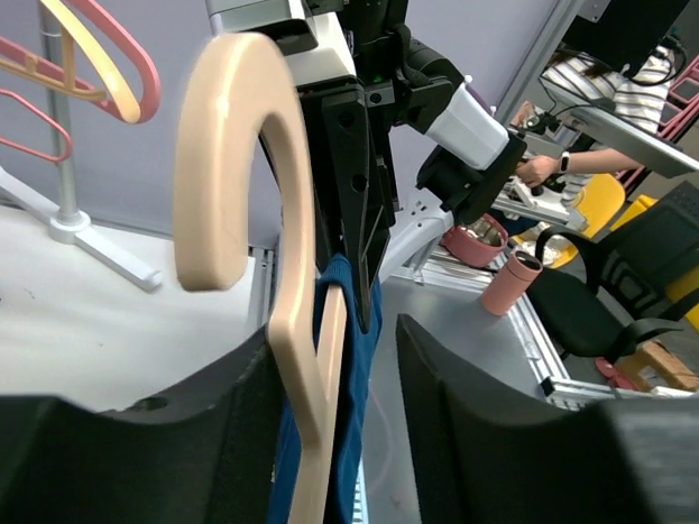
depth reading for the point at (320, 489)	13 cm.
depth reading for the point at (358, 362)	23 cm.
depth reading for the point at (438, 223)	56 cm.
